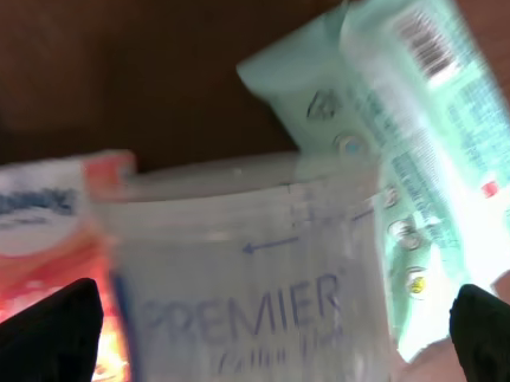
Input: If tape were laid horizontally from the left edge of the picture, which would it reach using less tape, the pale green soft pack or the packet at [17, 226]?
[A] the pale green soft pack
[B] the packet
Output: [B] the packet
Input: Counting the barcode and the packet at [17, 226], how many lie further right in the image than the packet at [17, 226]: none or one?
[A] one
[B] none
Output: [A] one
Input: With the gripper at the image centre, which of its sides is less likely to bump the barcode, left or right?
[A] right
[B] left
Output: [B] left
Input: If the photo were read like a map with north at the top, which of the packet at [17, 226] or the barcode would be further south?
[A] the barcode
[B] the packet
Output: [B] the packet
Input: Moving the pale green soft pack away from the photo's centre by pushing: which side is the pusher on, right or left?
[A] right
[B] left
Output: [B] left
